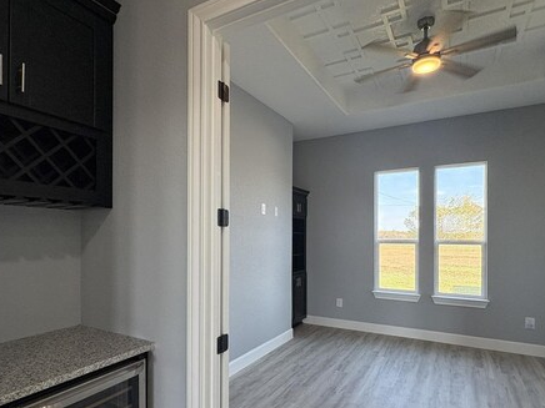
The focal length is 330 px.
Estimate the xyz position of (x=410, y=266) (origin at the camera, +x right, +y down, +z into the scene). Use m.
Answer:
(1.88, 0.88, 4.48)

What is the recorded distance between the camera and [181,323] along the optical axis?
1.45 m

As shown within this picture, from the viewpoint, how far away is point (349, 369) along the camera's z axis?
3247mm

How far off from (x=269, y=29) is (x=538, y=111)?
11.2 ft

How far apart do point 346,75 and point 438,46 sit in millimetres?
1225

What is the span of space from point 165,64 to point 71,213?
3.29ft

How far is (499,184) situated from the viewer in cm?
408

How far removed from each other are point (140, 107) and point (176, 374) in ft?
4.32

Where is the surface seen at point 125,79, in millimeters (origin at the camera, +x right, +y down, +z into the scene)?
(-770, -639, 1767)

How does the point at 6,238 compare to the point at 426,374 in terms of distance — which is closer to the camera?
the point at 6,238

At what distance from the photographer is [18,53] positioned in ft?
4.62

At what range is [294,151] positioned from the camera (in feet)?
17.7

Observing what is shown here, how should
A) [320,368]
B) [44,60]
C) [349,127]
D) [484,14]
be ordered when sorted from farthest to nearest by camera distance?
[349,127], [320,368], [484,14], [44,60]

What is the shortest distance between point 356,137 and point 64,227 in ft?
13.4

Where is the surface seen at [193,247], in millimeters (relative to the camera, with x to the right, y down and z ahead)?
(-351, 201, 1423)

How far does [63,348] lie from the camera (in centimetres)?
144

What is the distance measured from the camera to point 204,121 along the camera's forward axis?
1483 millimetres

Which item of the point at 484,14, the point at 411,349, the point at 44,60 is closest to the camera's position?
the point at 44,60

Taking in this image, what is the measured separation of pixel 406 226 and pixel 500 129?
61.4 inches

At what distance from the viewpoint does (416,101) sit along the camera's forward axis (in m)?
3.88

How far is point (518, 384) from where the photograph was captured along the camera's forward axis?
294cm

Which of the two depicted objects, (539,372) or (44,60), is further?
(539,372)

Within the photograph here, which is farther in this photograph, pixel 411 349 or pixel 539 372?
pixel 411 349
